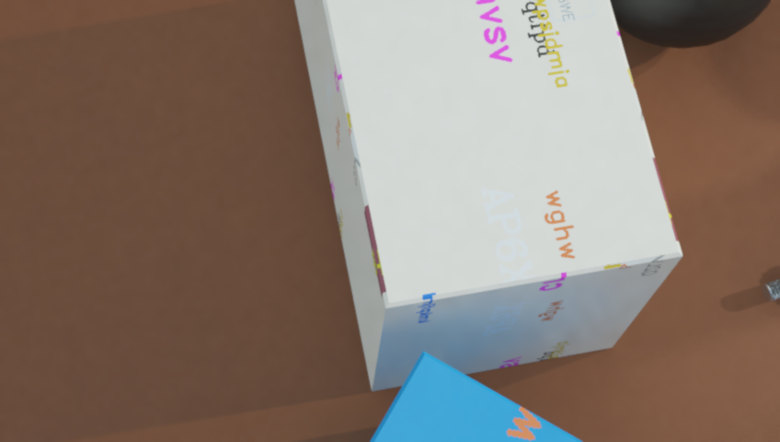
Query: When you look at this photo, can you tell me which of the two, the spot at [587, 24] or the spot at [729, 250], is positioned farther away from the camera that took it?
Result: the spot at [729, 250]
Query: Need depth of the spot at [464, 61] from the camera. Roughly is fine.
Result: 12 inches
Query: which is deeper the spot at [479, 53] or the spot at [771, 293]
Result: the spot at [771, 293]
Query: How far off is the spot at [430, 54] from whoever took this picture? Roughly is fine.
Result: 12 inches
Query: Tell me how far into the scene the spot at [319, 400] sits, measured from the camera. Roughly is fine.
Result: 14 inches
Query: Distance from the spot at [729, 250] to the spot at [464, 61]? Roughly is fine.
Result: 4 inches
